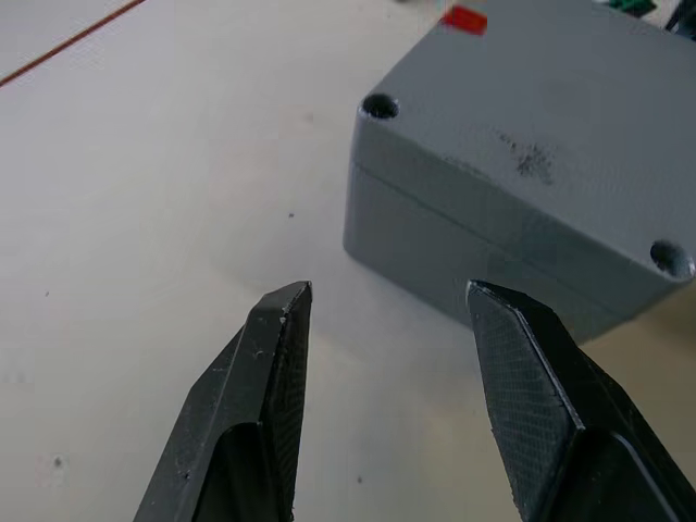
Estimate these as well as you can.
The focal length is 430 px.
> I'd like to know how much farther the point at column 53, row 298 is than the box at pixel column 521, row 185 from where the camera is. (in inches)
Roughly 1.5 inches.
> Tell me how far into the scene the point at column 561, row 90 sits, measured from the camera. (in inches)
Roughly 3.9 inches.
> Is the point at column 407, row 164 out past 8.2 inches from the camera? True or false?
False.
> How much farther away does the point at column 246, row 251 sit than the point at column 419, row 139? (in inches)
Roughly 1.7 inches.
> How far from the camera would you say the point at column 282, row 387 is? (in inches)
Roughly 2.6 inches.
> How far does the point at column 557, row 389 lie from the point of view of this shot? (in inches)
Roughly 2.4 inches.
